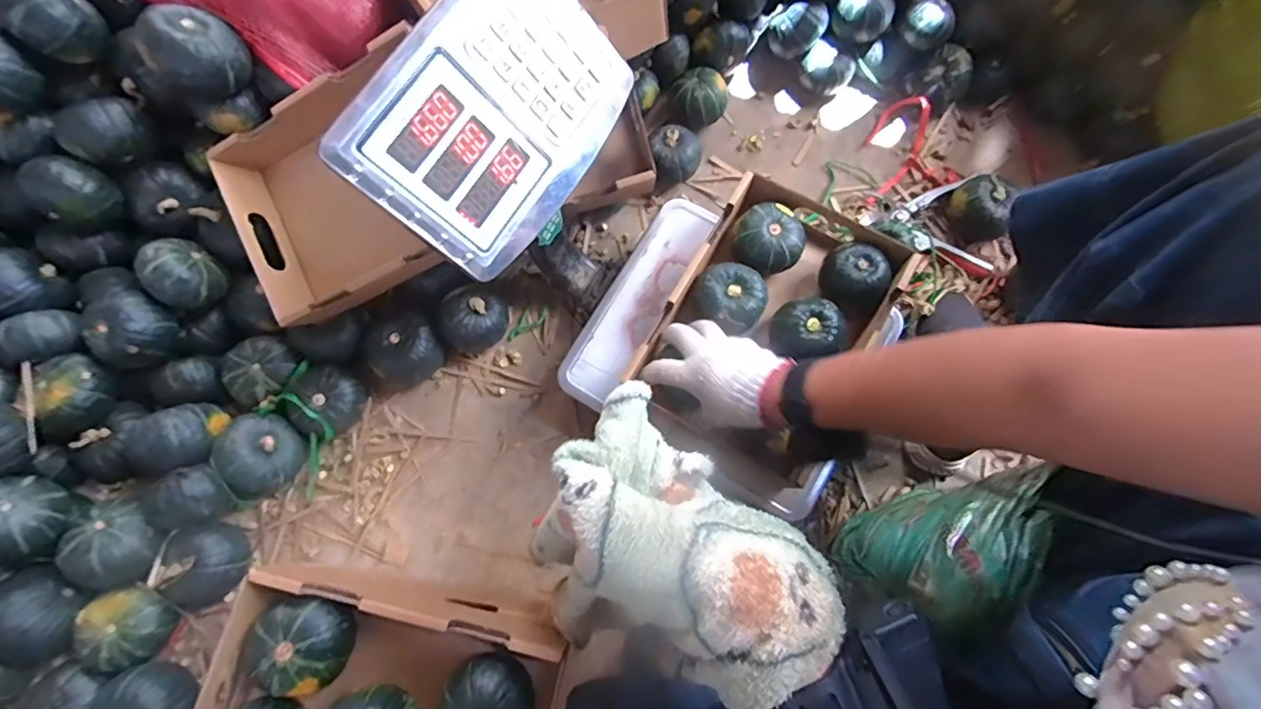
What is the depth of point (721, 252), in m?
0.582
